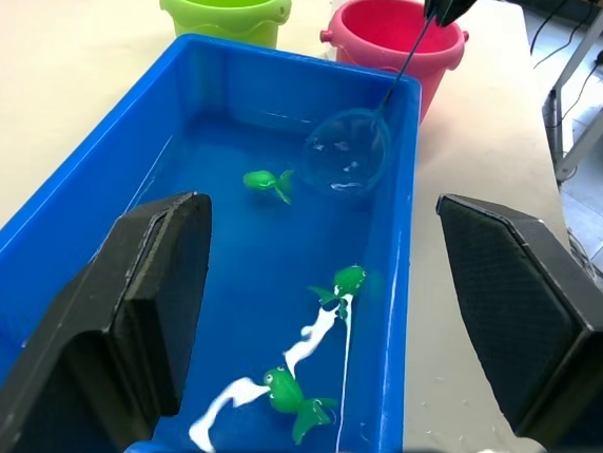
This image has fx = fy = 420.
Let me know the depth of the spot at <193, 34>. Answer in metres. 0.307 metres, roughly.
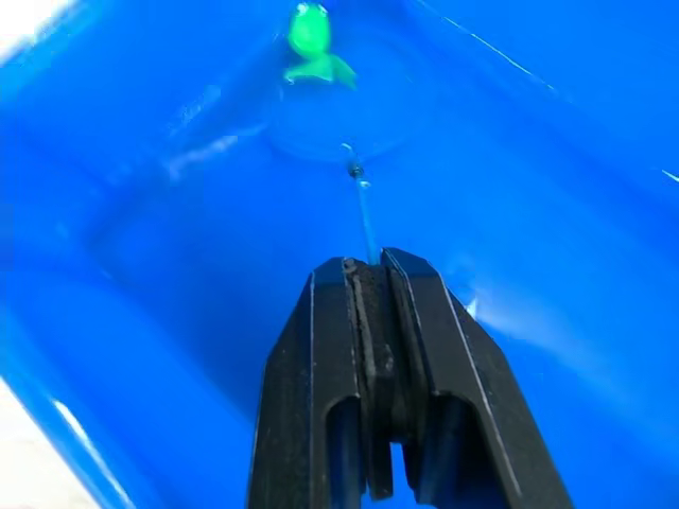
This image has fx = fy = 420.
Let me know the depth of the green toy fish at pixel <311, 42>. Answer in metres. 0.160 metres, roughly.
